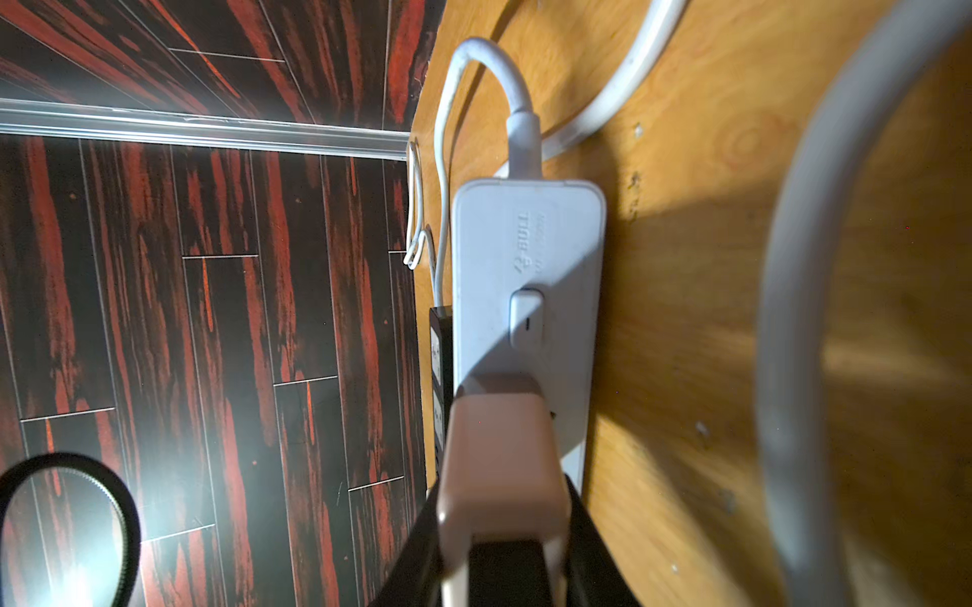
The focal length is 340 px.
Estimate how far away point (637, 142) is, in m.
0.089
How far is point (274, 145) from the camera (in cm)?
59.9
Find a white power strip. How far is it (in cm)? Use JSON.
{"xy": [528, 228], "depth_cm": 8.8}
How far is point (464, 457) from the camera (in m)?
0.072
